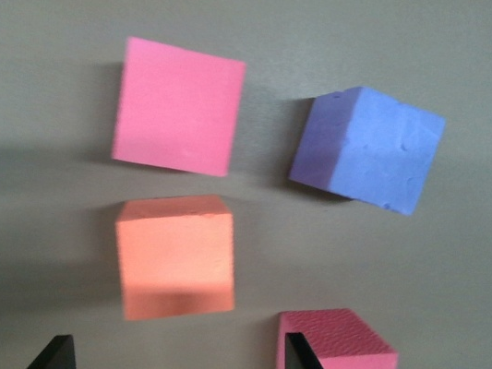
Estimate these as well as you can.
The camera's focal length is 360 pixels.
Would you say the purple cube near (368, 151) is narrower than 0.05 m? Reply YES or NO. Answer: NO
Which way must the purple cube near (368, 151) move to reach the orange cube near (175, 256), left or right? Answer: left
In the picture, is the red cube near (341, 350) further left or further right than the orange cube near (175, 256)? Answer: right
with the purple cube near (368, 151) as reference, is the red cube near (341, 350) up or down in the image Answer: down
